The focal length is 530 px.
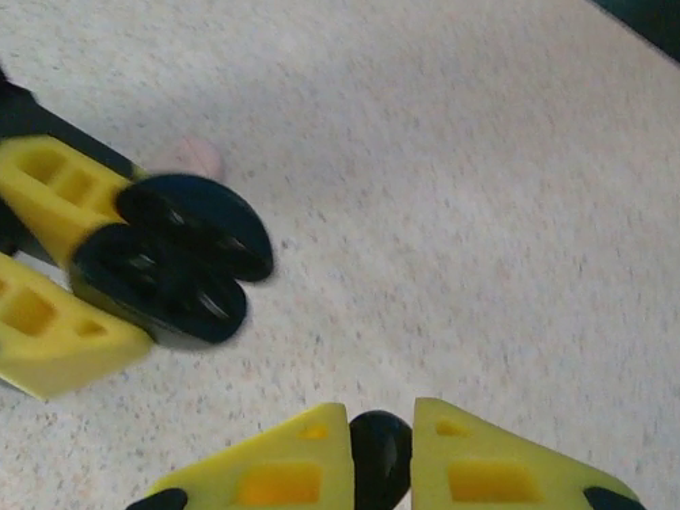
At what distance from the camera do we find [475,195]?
1.326 ft

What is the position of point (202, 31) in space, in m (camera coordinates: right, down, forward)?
(-0.119, -0.194, 0.460)

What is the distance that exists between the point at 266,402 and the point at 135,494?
3.28 inches

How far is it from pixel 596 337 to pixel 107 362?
320mm

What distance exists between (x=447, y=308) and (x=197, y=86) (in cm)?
26.6

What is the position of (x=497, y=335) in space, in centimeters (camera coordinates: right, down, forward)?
(10.6, 5.4, 35.4)

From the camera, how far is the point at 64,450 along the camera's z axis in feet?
1.00

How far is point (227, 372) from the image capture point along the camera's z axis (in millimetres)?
332

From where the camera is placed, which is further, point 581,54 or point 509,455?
point 581,54

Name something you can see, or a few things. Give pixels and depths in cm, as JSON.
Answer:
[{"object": "black earbud", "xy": [379, 461], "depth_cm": 7.9}]

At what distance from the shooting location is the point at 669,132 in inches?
17.79

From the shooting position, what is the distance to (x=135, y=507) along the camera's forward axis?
6.3cm

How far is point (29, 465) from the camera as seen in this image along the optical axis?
11.88 inches

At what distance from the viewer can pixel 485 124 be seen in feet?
1.44

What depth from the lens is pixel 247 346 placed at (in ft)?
1.11

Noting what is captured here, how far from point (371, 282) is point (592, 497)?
306 millimetres

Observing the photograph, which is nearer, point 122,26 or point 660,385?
point 660,385

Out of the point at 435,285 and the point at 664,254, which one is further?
the point at 664,254
